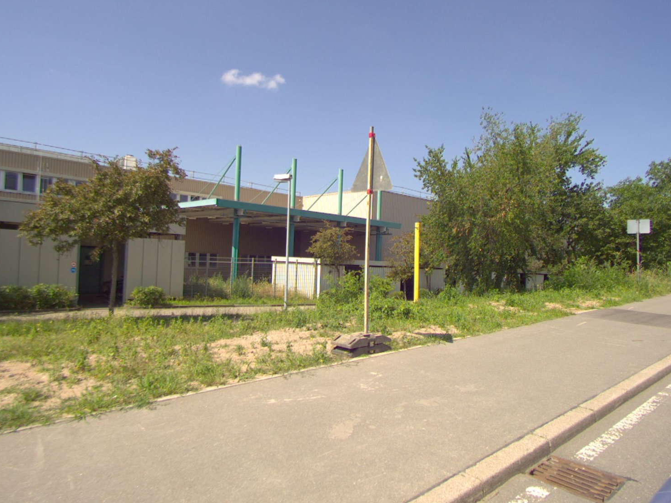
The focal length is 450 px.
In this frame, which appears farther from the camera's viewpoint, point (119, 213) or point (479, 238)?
point (479, 238)

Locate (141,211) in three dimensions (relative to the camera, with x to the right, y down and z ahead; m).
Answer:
(-5.44, -1.08, 12.46)

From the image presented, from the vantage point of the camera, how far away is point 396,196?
4351cm

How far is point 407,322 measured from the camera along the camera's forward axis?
8.10 metres

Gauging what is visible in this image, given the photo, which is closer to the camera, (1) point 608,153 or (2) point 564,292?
(2) point 564,292

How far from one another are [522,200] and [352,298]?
6.56 metres

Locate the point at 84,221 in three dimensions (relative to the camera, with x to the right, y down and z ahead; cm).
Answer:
(-674, -78, 1191)

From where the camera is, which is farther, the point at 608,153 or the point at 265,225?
the point at 265,225

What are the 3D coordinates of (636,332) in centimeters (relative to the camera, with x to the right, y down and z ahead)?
(550, 142, 841)

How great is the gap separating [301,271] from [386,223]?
13.3 m

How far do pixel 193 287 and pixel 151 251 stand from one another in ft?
10.9

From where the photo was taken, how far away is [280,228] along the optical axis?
47021 mm

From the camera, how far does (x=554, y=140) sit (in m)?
17.3

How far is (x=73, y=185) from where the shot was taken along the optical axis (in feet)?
42.2

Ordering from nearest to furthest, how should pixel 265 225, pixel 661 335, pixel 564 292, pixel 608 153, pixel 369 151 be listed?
1. pixel 369 151
2. pixel 661 335
3. pixel 564 292
4. pixel 608 153
5. pixel 265 225

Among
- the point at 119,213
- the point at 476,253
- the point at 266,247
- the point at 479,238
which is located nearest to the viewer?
the point at 119,213

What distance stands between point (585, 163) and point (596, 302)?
8335mm

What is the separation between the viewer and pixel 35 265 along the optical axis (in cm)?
1581

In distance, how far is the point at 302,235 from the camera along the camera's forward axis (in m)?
48.7

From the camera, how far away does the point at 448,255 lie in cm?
1716

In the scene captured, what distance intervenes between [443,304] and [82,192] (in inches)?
402

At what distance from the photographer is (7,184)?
38065 millimetres

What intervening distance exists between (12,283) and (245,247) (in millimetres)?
29104
